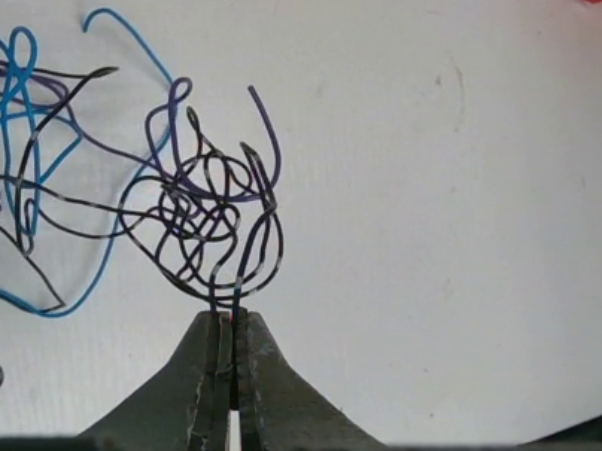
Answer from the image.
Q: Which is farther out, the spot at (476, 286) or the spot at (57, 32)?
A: The spot at (476, 286).
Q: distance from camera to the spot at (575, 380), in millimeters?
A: Approximately 450mm.
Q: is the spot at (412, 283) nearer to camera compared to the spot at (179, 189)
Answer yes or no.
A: No.
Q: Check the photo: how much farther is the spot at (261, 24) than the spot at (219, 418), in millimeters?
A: Approximately 213mm.
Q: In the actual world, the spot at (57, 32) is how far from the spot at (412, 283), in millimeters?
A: Approximately 221mm.
